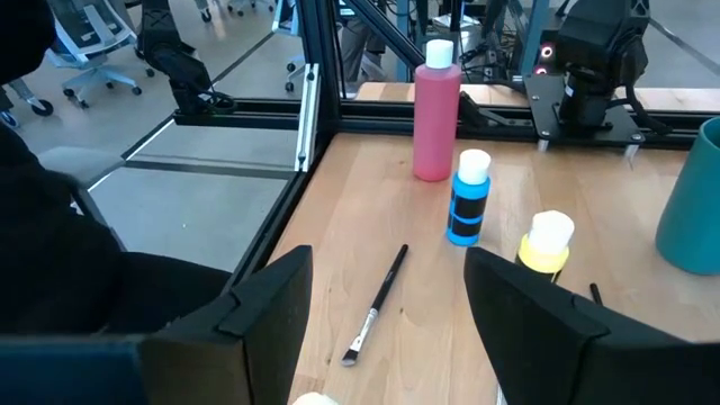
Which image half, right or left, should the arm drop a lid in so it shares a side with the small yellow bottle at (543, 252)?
right
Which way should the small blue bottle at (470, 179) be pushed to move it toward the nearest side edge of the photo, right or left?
right
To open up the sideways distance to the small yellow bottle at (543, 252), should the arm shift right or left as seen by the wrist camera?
left
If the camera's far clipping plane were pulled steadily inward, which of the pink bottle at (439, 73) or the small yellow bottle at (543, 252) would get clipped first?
the pink bottle
